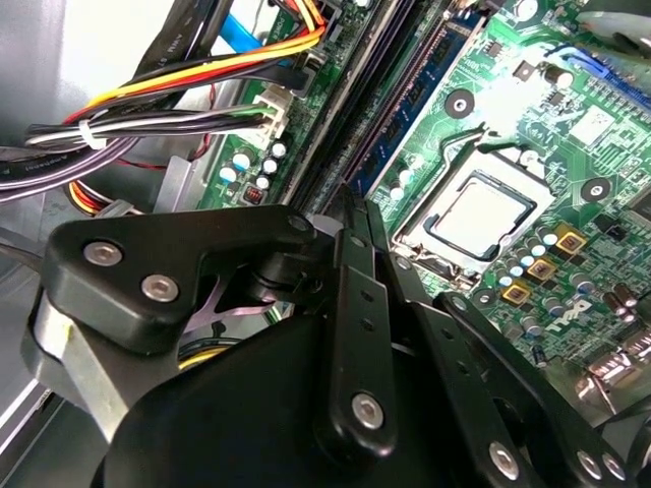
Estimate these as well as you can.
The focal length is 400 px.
**I'm wondering whether the processor socket is less wide than 0.09m.**
Yes.

**how far away is the processor socket from the camera in this shot
(in meters) Roughly is fine.**
0.18m.

**The board @ (588, 136) and the processor socket @ (486, 200): distance (meters)? Roughly is fine.**
0.05m.

